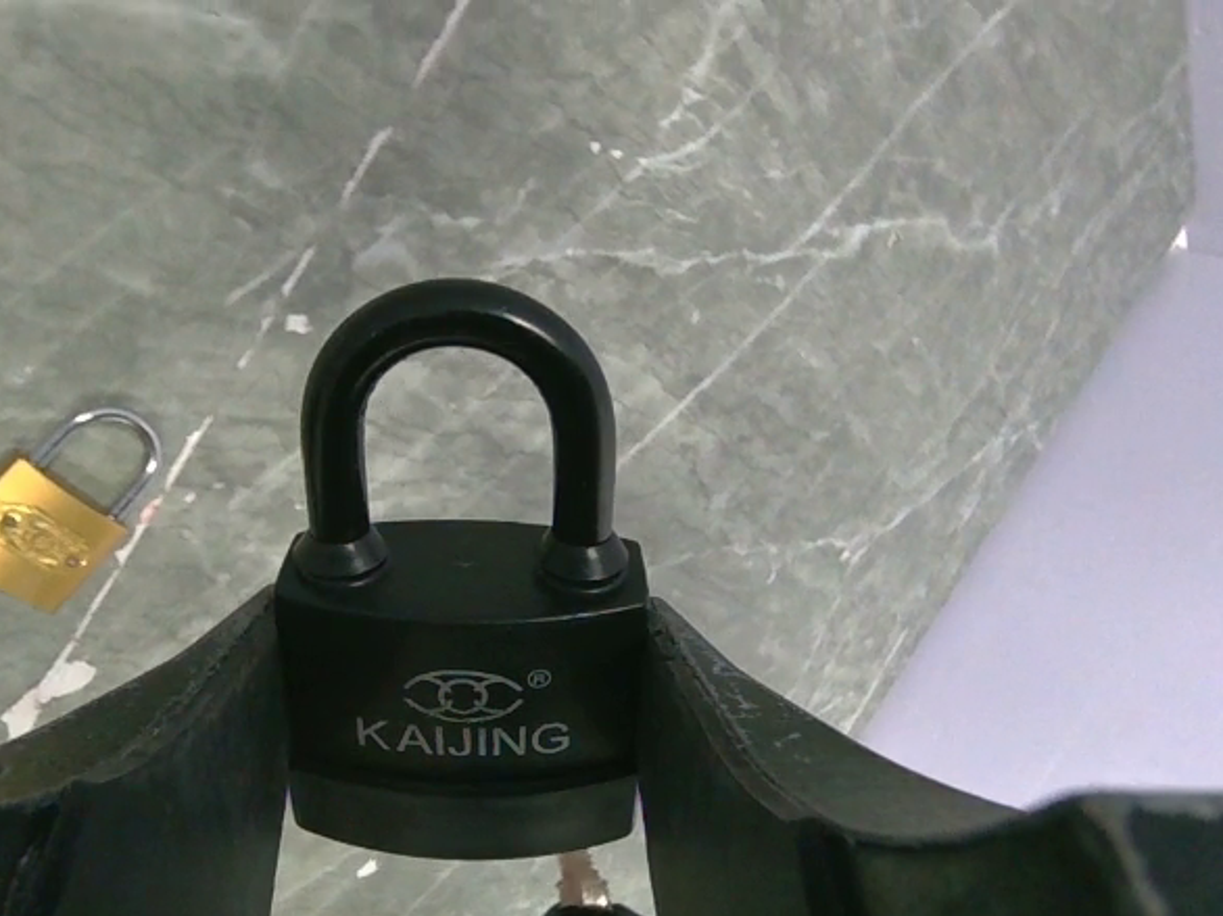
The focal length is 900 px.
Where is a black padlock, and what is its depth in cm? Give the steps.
Position in the image: (460, 624)
Endpoints: (282, 569), (643, 569)
Apparent span = 643 - 282 = 361 px
Actual span ~ 5.2 cm
Depth = focal length * actual span / apparent span = 900 * 5.2 / 361 = 13.0 cm
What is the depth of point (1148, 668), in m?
0.645
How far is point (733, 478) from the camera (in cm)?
44.1
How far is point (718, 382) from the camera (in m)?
0.402
